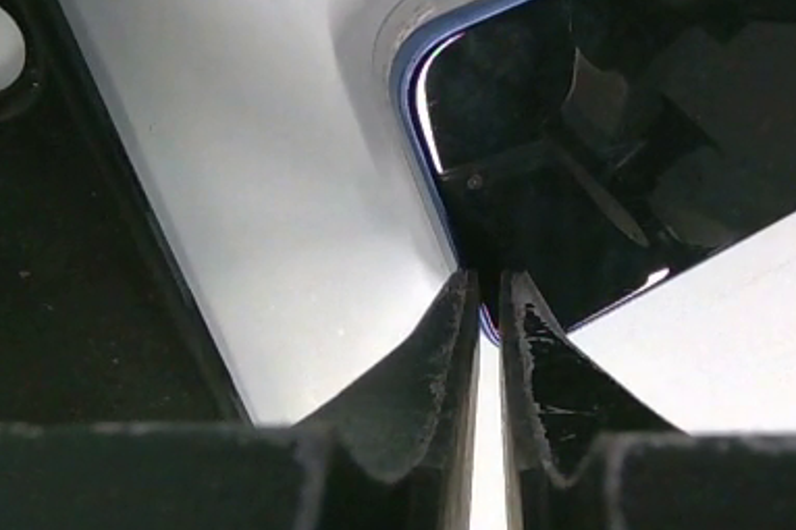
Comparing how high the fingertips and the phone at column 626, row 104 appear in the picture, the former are lower.
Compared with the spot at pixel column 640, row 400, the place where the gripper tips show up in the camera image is higher.
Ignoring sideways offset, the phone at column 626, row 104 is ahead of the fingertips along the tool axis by 3.0 centimeters.
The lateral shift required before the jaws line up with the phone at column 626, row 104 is 2.8 centimeters right.
